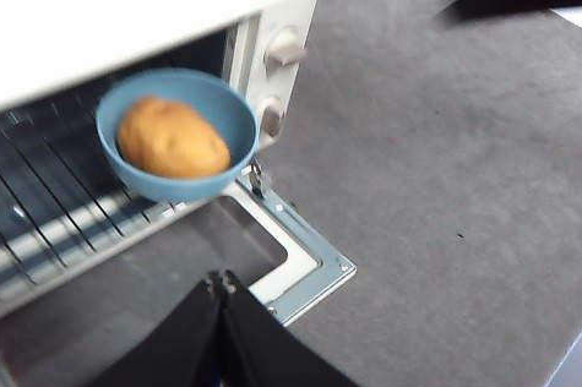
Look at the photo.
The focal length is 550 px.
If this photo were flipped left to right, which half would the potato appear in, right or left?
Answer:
Right.
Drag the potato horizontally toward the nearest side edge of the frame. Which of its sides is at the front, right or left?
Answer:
Left.
